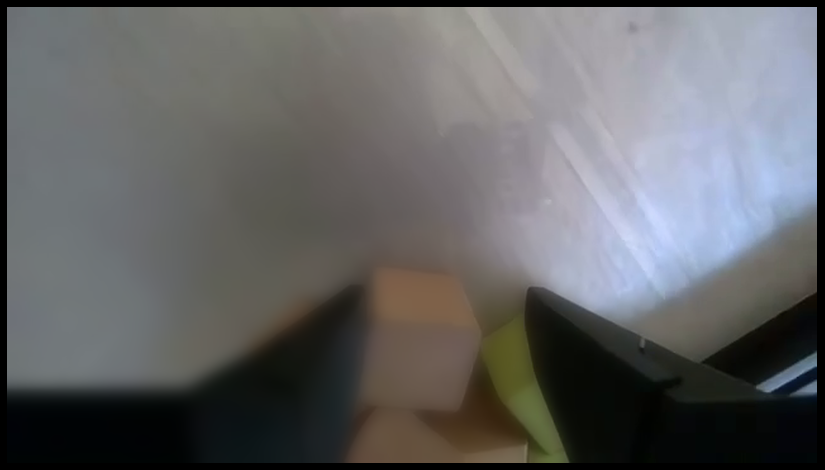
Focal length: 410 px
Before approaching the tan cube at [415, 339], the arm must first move one centimetre left and one centimetre down.
